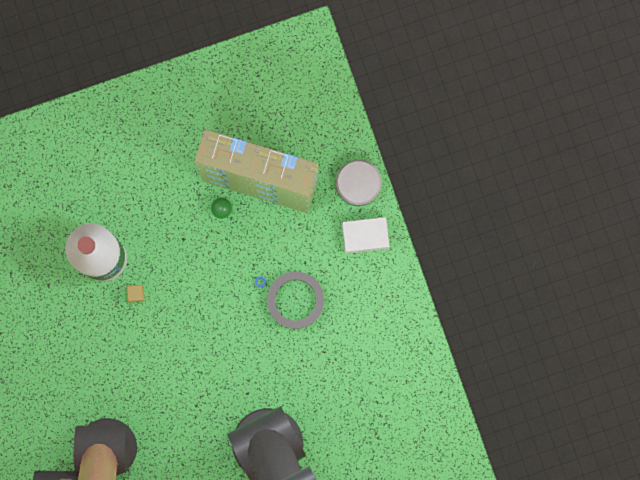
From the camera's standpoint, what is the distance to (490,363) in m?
4.672

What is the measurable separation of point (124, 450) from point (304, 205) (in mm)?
543

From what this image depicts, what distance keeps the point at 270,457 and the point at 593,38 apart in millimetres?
1710

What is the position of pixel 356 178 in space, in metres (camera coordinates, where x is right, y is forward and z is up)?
(0.068, 3.790, 0.114)

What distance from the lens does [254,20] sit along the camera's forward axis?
4.731m

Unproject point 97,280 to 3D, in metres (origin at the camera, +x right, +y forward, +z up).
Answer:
(-0.412, 3.780, -0.075)

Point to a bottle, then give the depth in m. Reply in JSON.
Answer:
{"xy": [96, 252], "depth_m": 3.528}

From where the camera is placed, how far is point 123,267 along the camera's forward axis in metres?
3.785

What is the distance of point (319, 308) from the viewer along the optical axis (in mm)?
3781

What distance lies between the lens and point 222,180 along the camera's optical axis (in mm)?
3684

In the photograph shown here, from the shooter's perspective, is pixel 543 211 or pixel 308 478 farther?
pixel 543 211

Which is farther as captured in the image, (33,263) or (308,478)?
(33,263)

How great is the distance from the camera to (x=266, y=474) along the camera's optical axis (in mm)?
3361

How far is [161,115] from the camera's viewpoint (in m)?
3.832

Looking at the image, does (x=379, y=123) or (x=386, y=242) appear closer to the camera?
(x=386, y=242)

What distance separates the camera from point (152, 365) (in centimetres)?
379.3

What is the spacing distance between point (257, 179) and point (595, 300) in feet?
4.651

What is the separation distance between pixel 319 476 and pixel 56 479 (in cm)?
48.9

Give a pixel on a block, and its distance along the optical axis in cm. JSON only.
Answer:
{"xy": [365, 235], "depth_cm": 376.3}
